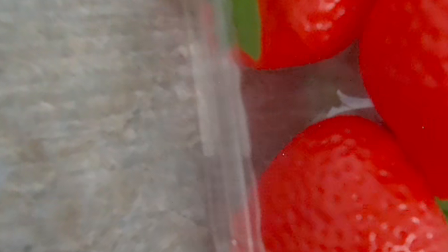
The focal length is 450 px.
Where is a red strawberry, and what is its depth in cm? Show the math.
Location: (356, 238)
Edge pixels: (261, 234), (438, 210)
Size in pixels = sqrt((438 - 261)^2 + (234 - 210)^2) = 179 px
Physical size ≈ 3.5 cm
Depth = focal length * physical size / size in pixels = 450 * 3.5 / 179 = 8.8 cm
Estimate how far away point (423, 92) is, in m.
0.083
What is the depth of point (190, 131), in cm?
10.5
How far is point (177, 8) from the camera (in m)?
0.105
